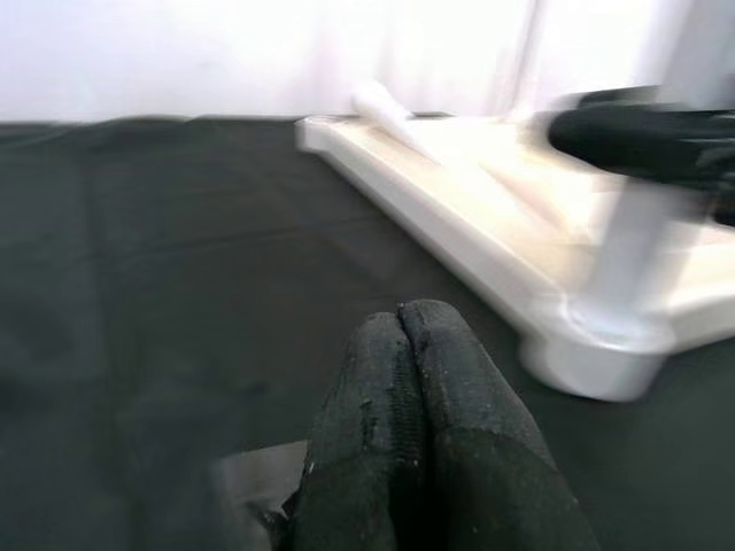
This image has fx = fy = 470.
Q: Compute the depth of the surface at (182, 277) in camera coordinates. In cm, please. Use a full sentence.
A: The range from the camera to the surface at (182, 277) is 31.9 centimeters.
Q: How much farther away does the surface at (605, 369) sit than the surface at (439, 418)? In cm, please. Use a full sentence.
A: From the viewpoint, the surface at (605, 369) is farther than the surface at (439, 418) by approximately 17.1 centimeters.
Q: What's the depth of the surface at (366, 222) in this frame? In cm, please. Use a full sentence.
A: From the look of it, the surface at (366, 222) is 41.5 centimeters from the camera.
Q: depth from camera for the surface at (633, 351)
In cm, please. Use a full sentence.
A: In this image, the depth of the surface at (633, 351) is roughly 23.3 centimeters.
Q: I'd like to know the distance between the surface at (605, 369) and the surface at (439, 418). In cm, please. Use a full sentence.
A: In the real scene, the surface at (605, 369) and the surface at (439, 418) are separated by 20.5 centimeters, point to point.
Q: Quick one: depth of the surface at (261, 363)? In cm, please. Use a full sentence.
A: The z-distance from the camera to the surface at (261, 363) is 25.1 centimeters.
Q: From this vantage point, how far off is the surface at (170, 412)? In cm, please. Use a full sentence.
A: From the lens, the surface at (170, 412) is about 21.8 centimeters away.
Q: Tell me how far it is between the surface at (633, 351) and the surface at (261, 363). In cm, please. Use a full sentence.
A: The Euclidean distance from the surface at (633, 351) to the surface at (261, 363) measures 19.1 centimeters.
